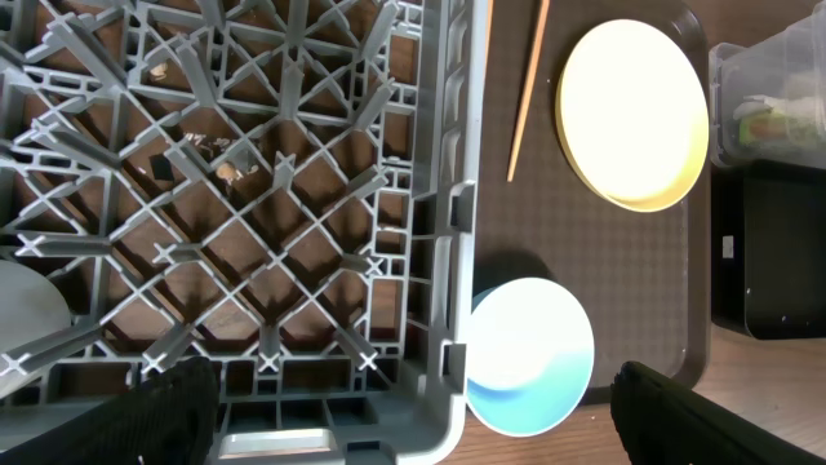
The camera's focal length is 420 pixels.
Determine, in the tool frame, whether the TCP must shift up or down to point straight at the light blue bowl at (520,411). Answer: Down
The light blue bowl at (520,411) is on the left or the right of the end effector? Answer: Right
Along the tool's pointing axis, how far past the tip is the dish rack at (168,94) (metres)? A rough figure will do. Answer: 0.22 metres
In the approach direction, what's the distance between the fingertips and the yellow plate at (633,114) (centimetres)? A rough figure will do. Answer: 36 centimetres
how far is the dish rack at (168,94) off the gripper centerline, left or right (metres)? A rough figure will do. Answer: Left 0.16 metres
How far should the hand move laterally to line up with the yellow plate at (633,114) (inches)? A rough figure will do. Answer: Right 9 inches
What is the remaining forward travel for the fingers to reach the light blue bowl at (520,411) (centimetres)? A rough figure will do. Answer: 17 centimetres
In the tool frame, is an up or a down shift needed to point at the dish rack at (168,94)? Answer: Up
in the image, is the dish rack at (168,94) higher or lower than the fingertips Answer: Higher
